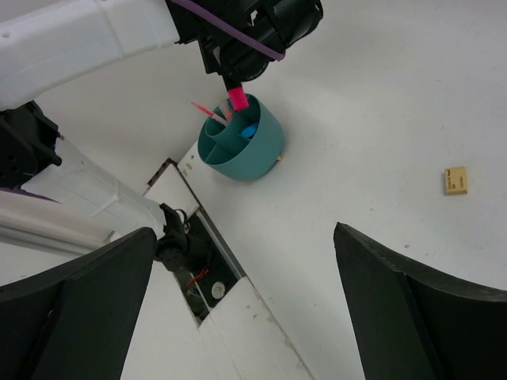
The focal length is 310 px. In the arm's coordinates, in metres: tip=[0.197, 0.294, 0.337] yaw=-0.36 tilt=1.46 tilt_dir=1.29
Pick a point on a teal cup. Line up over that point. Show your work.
Teal cup: pixel (242, 158)
Where the gripper would land: (405, 322)
Error right in the image: about -0.173 m
Error up in the image: about 0.260 m
Image right, in the arm's axes = (cos(yaw), sin(yaw)) = (cos(-0.36), sin(-0.36)) = (0.936, -0.352)
Image up, in the arm's axes = (-sin(yaw), cos(yaw)) = (0.352, 0.936)
Move = error right * image right + error up * image up = -0.173 * (0.936, -0.352) + 0.260 * (0.352, 0.936) = (-0.070, 0.304) m
Goal = tip + move = (0.197, 0.294) + (-0.070, 0.304) = (0.127, 0.598) m
Distance to move = sqrt((-0.070)^2 + 0.304^2) = 0.312 m
Lined up to begin with (within 0.02 m)? 0.312 >= 0.02, so no
